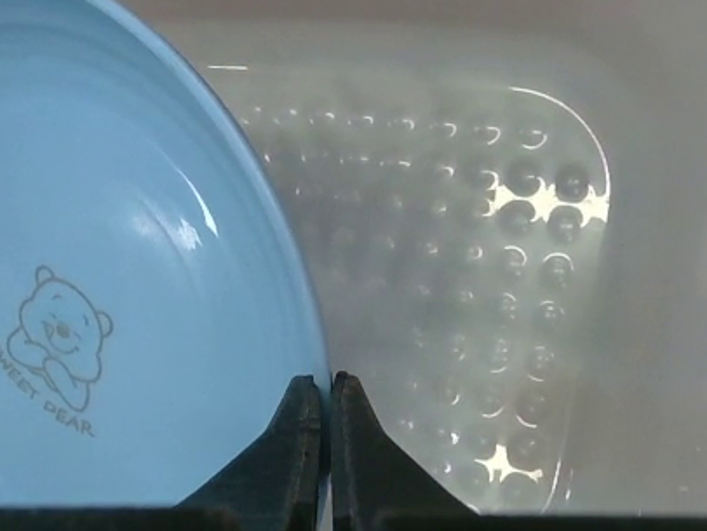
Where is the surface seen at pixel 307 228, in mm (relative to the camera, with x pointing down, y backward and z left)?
(-16, -306, 21)

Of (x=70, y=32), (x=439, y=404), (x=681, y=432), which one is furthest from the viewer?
(x=439, y=404)

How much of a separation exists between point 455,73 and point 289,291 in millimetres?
166

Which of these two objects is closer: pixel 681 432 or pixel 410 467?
pixel 410 467

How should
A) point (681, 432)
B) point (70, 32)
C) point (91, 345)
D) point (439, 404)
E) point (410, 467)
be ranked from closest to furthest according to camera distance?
point (410, 467) → point (70, 32) → point (91, 345) → point (681, 432) → point (439, 404)

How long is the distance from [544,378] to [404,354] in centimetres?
5.8

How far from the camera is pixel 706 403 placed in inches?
9.96

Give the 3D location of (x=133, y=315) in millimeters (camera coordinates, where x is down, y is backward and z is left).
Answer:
(14, -181, 59)

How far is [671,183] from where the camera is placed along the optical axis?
10.16 inches

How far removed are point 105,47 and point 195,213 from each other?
42mm

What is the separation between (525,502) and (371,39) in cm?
19.8

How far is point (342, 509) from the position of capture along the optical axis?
0.079m

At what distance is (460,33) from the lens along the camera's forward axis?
0.881 feet

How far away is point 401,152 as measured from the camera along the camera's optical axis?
0.291 metres

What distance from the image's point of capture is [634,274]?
26.1 cm

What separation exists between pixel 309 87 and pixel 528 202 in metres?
0.108

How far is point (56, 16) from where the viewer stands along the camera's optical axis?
15.7cm

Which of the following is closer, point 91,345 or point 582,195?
point 91,345

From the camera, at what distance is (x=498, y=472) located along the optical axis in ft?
0.904

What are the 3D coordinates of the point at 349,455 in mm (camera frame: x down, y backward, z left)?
(27, -96, 1)

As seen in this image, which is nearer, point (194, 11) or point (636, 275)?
point (636, 275)

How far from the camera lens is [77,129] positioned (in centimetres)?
17.3
